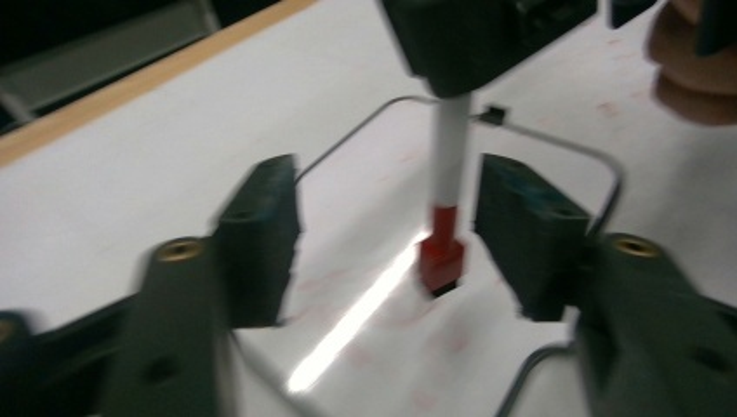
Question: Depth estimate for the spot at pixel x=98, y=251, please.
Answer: ~21.6 centimetres

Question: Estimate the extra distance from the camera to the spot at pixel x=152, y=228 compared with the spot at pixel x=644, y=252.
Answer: ~15.4 centimetres

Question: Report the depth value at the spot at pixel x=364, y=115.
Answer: ~28.2 centimetres

